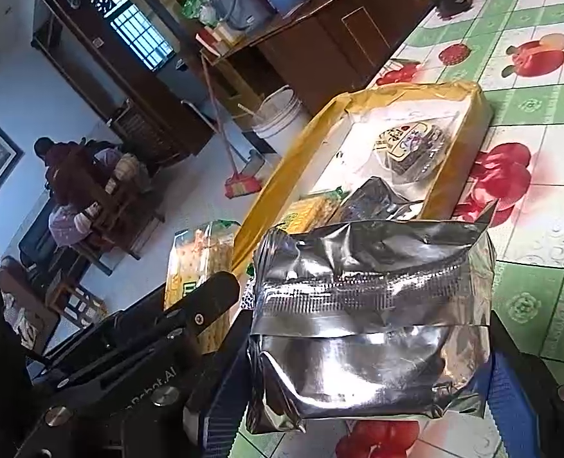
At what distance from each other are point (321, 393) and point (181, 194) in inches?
135.04

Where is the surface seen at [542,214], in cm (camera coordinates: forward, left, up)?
(22.6, -17.5, 0.9)

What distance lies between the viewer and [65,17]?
295.0 cm

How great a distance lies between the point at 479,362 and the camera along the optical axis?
0.085 meters

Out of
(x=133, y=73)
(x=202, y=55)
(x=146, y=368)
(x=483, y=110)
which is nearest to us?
(x=146, y=368)

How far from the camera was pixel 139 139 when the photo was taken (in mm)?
4189

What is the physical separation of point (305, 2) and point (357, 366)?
1.702 metres

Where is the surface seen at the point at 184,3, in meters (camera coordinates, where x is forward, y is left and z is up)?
(1.865, 0.586, 1.195)

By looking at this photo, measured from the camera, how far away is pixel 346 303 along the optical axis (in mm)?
100

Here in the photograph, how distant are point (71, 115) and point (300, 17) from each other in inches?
158.63

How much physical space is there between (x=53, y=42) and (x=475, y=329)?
522.3 centimetres

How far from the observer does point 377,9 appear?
4.364 feet

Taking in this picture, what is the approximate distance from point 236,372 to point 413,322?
0.149 feet

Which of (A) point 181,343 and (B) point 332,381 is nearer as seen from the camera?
(B) point 332,381

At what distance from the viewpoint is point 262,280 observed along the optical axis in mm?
115

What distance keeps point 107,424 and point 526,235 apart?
0.839 feet

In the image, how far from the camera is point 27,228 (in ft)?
13.382

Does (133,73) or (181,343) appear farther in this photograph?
(133,73)

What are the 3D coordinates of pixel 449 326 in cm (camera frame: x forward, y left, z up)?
(8.9, -4.0, -2.5)

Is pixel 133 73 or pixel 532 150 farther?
pixel 133 73

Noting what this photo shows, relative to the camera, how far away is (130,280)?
9.805ft

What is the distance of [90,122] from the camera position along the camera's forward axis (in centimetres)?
446.2

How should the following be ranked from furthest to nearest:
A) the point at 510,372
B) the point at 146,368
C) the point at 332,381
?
the point at 146,368 → the point at 332,381 → the point at 510,372
